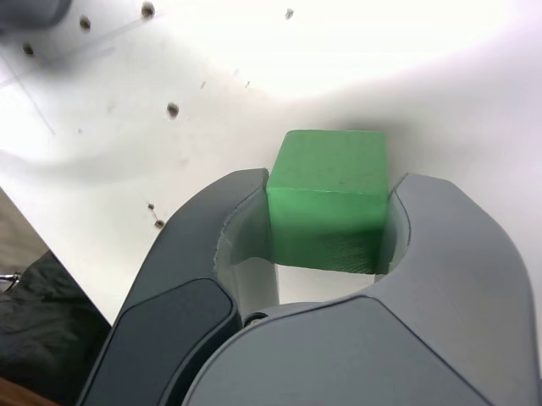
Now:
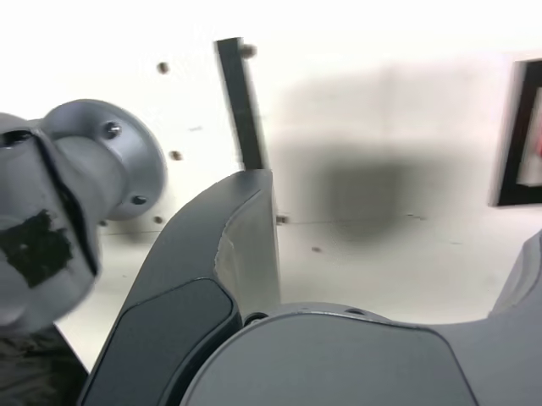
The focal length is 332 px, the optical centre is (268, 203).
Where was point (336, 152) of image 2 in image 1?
out of view
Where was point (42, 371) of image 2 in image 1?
[61, 316]
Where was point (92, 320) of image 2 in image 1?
[63, 213]
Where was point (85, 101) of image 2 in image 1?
out of view
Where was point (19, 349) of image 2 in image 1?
[37, 294]
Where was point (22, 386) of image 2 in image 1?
[40, 329]
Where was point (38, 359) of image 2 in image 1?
[56, 304]
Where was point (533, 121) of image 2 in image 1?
out of view
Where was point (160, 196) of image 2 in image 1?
out of view
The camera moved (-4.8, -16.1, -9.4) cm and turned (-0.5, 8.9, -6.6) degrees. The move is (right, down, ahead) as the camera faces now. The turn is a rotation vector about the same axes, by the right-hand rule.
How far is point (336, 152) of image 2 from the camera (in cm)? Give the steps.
Same point in image 1: out of view, so can't triangulate
Estimated depth ≈ 24.9 cm
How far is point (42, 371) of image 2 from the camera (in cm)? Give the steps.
Same point in image 1: (61, 316)
Lens distortion: small
Without the rotation = (61, 316) rotated by (0.5, -8.9, 6.6) degrees = (-32, 296)
Shift in y = 296 - 371 = -75 px
Pixels from centre = 296 - 203 = 93 px
Depth = (focal length * move down - pixels from centre * move ahead) / shift = (332 * (-16.1) - 93 * (-9.4)) / (-75) = (-5345.2 - (-874.2)) / (-75) = -4471 / (-75) = 59.6 cm
